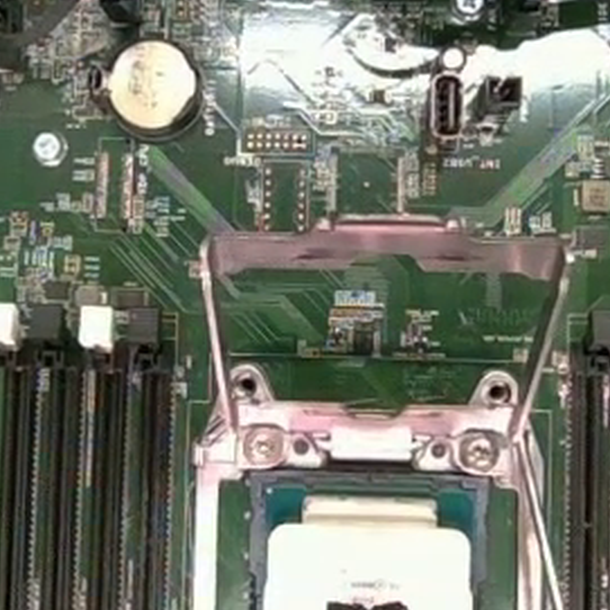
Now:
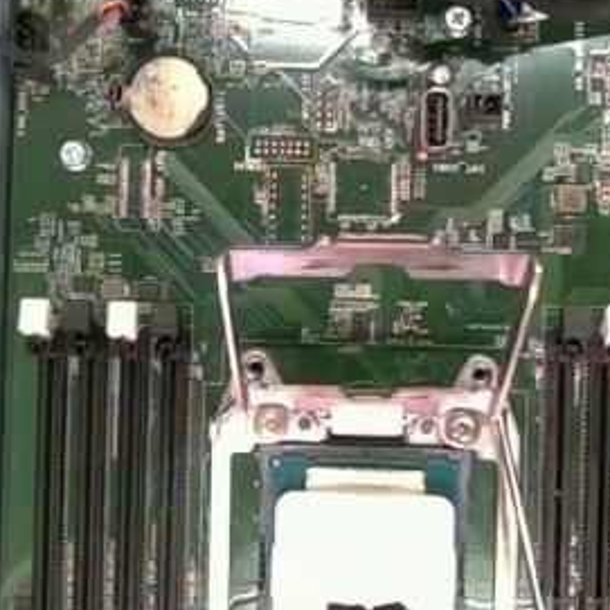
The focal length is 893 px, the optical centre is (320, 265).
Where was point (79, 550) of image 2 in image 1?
[46, 590]
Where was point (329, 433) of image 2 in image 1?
[329, 457]
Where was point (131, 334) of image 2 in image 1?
[107, 343]
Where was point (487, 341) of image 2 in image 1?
[505, 354]
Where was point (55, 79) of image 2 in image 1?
[29, 67]
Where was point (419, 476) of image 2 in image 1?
[430, 506]
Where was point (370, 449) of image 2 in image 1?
[374, 475]
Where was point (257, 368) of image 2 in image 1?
[248, 384]
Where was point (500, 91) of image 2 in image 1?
[517, 76]
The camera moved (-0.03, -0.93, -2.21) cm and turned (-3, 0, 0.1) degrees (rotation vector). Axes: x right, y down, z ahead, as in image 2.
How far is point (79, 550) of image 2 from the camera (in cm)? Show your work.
Match in image 1: (46, 590)
Lens distortion: small
Without the rotation = (46, 590) rotated by (3, 0, -0.1) degrees = (51, 538)
Parallax in x = 51 − 79 = -28 px
Pixels from centre = 51 − 320 = -269 px
Depth = (focal length × move right − pixels from centre × move ahead) ÷ parallax = (893 × (-0.03) − (-269) × (-2.21)) ÷ (-28) = (-26.79 − 594.49) ÷ (-28) = -621.28 ÷ (-28) = 22.2 cm
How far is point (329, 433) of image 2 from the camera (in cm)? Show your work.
Match in image 1: (329, 457)
Lens distortion: small
Without the rotation = (329, 457) rotated by (3, 0, -0.1) degrees = (329, 409)
Parallax in y = 409 − 433 = -24 px
Pixels from centre = 409 − 265 = 144 px
Depth = (focal length × move down − pixels from centre × move ahead) ÷ parallax = (893 × (-0.93) − 144 × (-2.21)) ÷ (-24) = (-830.49 − (-318.24)) ÷ (-24) = -512.25 ÷ (-24) = 21.3 cm
